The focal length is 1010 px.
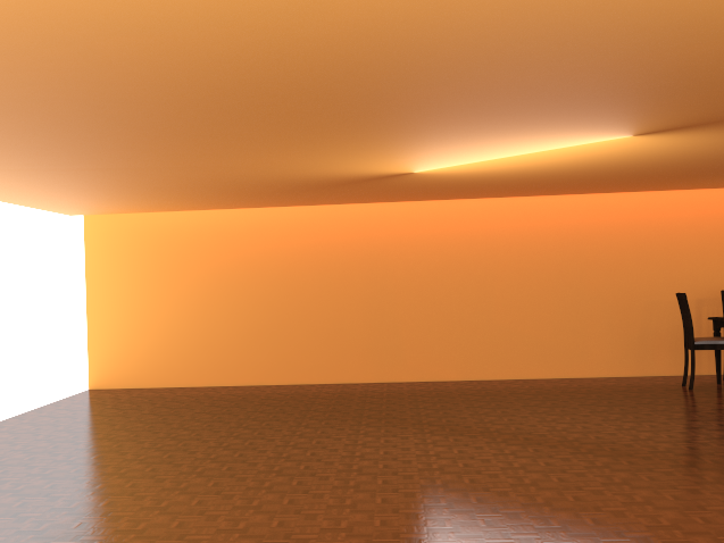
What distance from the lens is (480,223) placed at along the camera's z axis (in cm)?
981

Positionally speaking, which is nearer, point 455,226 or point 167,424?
point 167,424

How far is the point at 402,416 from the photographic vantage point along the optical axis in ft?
24.1

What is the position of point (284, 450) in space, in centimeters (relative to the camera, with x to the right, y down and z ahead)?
(-46, 106, 596)

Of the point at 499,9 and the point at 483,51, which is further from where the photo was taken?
the point at 483,51

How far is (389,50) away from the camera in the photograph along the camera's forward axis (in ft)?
10.5

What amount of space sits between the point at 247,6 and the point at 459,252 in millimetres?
7318

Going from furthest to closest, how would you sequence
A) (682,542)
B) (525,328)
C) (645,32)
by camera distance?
(525,328) → (682,542) → (645,32)

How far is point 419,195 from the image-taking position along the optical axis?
8.84m

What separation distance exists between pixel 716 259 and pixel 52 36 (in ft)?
26.6

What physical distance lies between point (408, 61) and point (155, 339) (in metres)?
7.00

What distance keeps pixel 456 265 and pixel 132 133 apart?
5.56m

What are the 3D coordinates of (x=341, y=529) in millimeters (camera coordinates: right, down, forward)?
(-83, 1028, 4015)

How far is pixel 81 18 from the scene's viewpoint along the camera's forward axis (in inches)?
104

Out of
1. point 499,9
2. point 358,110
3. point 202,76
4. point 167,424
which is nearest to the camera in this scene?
point 499,9

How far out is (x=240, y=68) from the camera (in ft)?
11.0

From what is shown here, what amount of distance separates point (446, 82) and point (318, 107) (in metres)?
0.64

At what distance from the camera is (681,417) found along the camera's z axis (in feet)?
22.8

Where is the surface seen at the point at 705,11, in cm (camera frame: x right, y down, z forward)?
(97, -74, 293)

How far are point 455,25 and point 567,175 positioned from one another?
15.7 feet

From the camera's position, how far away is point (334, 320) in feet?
32.3

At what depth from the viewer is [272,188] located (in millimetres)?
7565

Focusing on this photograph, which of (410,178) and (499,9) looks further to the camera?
(410,178)
